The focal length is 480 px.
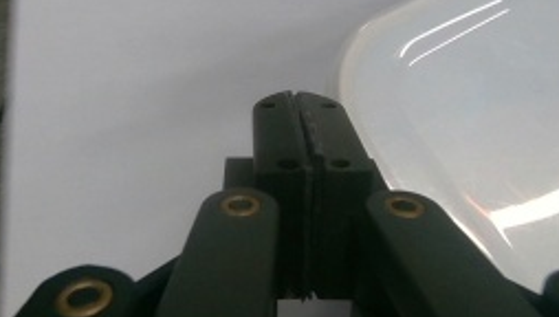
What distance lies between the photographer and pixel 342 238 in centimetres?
8.6

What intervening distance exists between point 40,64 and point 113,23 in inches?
1.27

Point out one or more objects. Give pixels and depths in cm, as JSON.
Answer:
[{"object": "white container", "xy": [546, 126], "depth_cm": 17.8}]

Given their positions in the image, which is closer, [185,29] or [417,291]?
[417,291]

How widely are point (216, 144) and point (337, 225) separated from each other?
0.283 ft

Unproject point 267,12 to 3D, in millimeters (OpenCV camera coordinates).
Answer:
(-5, -60, 193)

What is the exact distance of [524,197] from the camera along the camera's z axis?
164mm

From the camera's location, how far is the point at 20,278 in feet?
0.46

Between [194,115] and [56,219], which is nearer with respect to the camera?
[56,219]

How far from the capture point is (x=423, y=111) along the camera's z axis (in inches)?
6.79

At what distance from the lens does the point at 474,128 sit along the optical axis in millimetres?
174

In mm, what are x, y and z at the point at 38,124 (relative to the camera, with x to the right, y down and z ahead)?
(-84, -12, 163)

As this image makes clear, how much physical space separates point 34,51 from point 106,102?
3.8 centimetres

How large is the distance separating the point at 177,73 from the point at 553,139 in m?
0.14

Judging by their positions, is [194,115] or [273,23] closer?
[194,115]

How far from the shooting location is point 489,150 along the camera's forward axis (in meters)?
0.17

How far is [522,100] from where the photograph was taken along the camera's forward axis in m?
0.18

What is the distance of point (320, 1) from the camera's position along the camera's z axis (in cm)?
19.8
